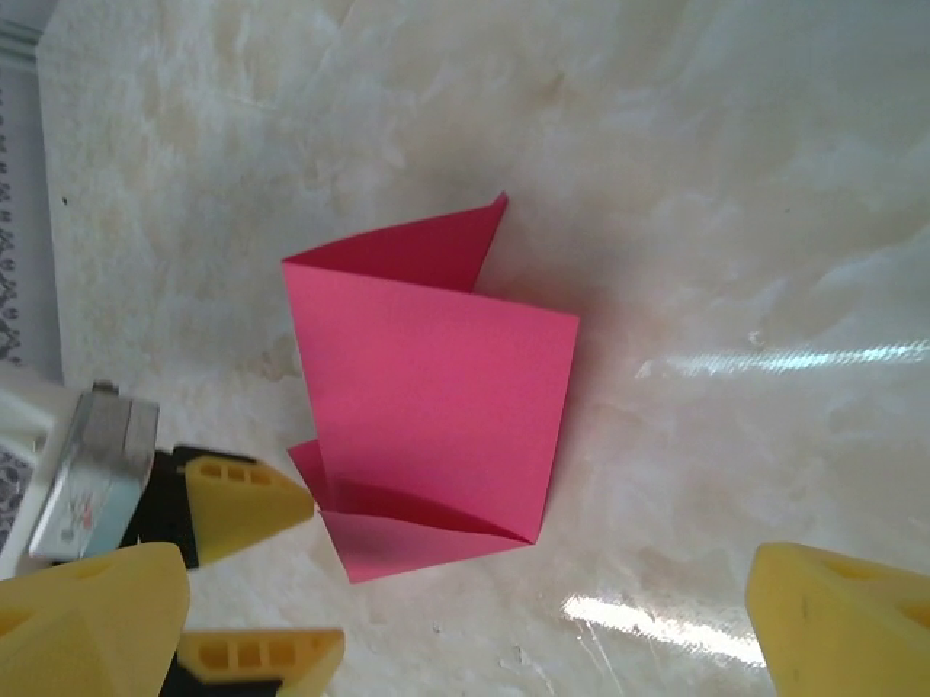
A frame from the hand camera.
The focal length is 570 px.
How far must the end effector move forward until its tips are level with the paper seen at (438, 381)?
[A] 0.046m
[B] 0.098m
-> B
